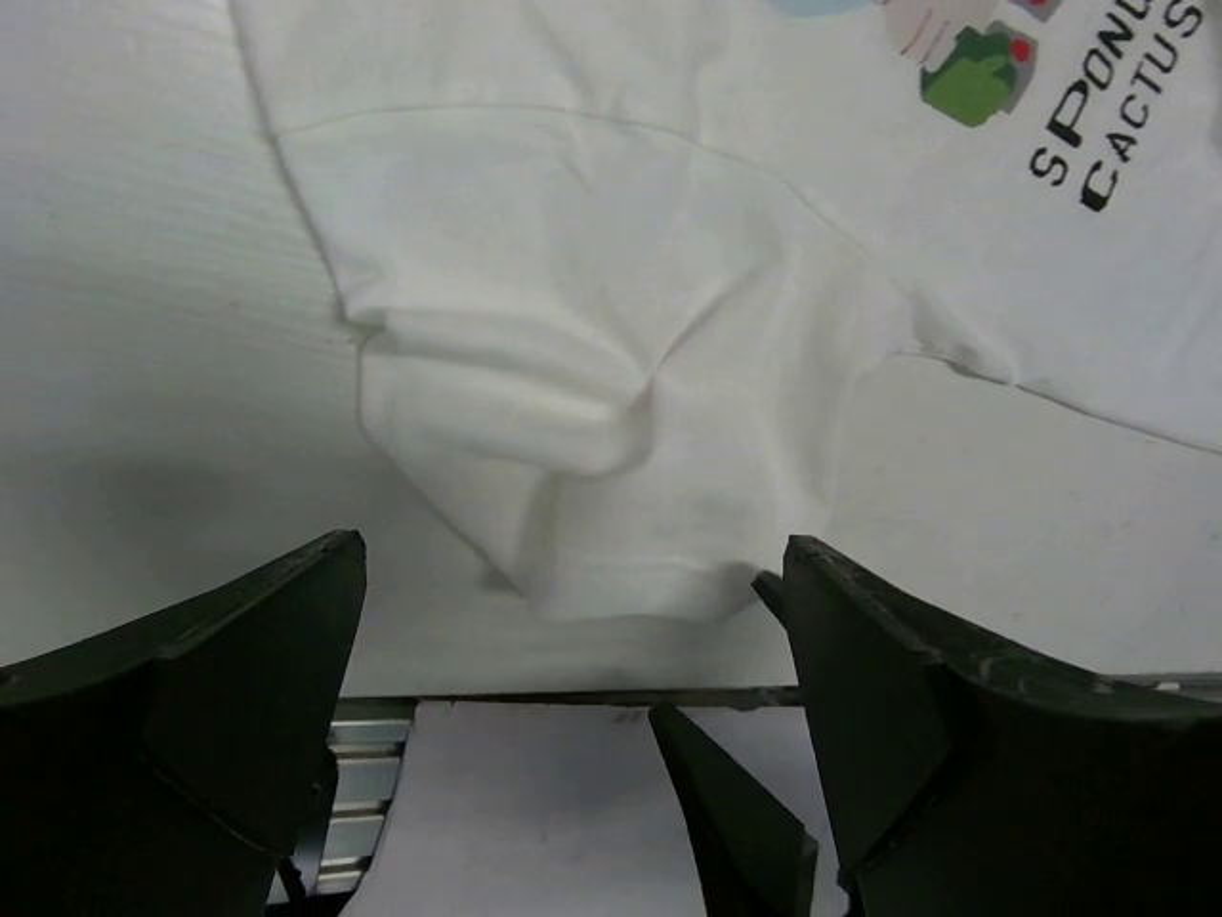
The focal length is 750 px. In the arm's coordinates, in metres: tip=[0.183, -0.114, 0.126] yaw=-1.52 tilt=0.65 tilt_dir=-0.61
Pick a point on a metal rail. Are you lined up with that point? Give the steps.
Metal rail: at (354, 793)
Going straight down, the gripper lands at: (437, 399)
Gap right in the picture ≈ -0.045 m
Gap up in the picture ≈ -0.161 m
Picture right, in the arm's axes = (cos(yaw), sin(yaw)) = (cos(-1.52), sin(-1.52)) = (0.051, -0.999)
Picture up, in the arm's axes = (-sin(yaw), cos(yaw)) = (0.999, 0.051)
Move = gap right × picture right + gap up × picture up = -0.045 × (0.051, -0.999) + (-0.161) × (0.999, 0.051) = (-0.163, 0.037) m
Goal = tip + move = (0.183, -0.114) + (-0.163, 0.037) = (0.020, -0.077) m
Length of the move = √((-0.163)² + 0.037²) = 0.167 m
Lined up (within 0.02 m)? 0.167 ≥ 0.02, so no
